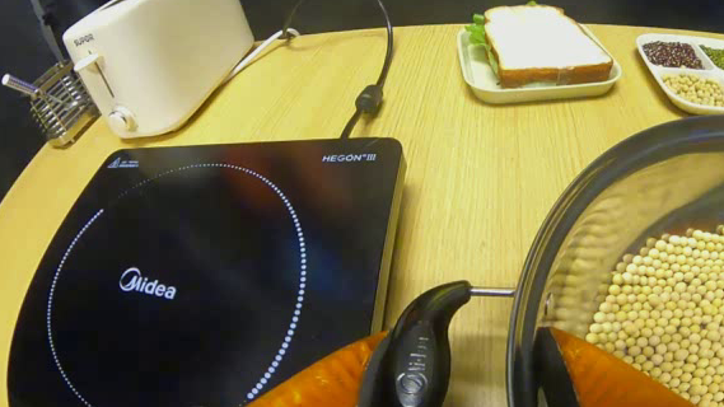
[request] Please tell me the depth of point (237, 137) as seen from the camera.
[reply] 363 mm
[request] depth of point (255, 74)
[reply] 454 mm
[request] Where along the depth axis is point (247, 393), counting from the camera?
[reply] 150 mm
[request] What's the camera's distance to point (597, 364)?
[reply] 101 mm
[request] Depth reading at point (547, 391)?
[reply] 95 mm
